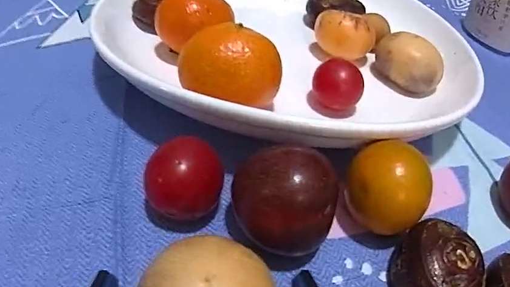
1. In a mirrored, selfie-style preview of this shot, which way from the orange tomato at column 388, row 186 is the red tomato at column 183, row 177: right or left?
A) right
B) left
A)
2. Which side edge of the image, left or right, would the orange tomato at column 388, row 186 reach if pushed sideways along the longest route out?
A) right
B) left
B)
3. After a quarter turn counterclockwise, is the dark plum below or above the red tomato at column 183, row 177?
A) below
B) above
B)
